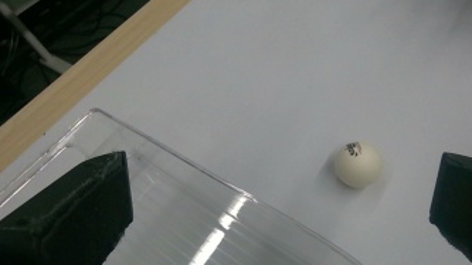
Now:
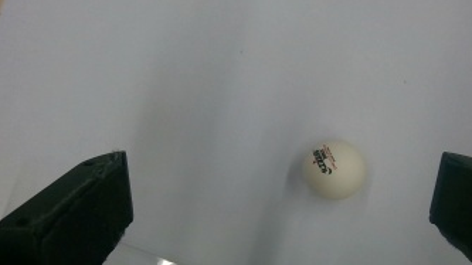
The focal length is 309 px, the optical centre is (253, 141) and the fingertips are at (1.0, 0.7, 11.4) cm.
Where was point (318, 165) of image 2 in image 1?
[348, 150]
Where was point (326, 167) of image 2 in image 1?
[354, 151]
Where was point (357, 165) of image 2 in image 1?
[376, 159]
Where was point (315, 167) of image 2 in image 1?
[345, 153]
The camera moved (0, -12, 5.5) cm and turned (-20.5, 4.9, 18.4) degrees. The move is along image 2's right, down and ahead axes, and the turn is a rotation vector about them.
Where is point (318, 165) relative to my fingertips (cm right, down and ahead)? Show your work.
Same point in image 1: (348, 150)
Lens distortion: small
With the camera's turn undone = (348, 150) rotated by (20.5, -4.9, -18.4) degrees = (305, 10)
Parallax in y = 10 - 165 = -155 px
Pixels from centre = 10 - 141 = -131 px
Depth = (focal length * move down - pixels from centre * move ahead) / parallax = (309 * (-12) - (-131) * 5.5) / (-155) = (-3708 - (-720.5)) / (-155) = -2987.5 / (-155) = 19.3 cm
Right of the camera = (x - centre x) * depth / focal length = (318 - 253) * 19.3 / 309 = 4.1 cm
Down from the camera = (y - centre y) * depth / focal length = (165 - 141) * 19.3 / 309 = 1.5 cm
Offset = (right, down, depth) - fingertips = (4.1, 1.5, 19.3) - (1.0, 0.7, 11.4) = (3.1, 0.8, 7.9) cm
Between the fingers? no
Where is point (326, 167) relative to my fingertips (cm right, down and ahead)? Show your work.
Same point in image 1: (354, 151)
Lens distortion: small
With the camera's turn undone = (354, 151) rotated by (20.5, -4.9, -18.4) degrees = (311, 9)
Parallax in y = 9 - 167 = -158 px
Pixels from centre = 9 - 141 = -132 px
Depth = (focal length * move down - pixels from centre * move ahead) / parallax = (309 * (-12) - (-132) * 5.5) / (-158) = (-3708 - (-726)) / (-158) = -2982 / (-158) = 18.9 cm
Right of the camera = (x - centre x) * depth / focal length = (326 - 253) * 18.9 / 309 = 4.5 cm
Down from the camera = (y - centre y) * depth / focal length = (167 - 141) * 18.9 / 309 = 1.6 cm
Offset = (right, down, depth) - fingertips = (4.5, 1.6, 18.9) - (1.0, 0.7, 11.4) = (3.5, 0.9, 7.5) cm
Between the fingers? no
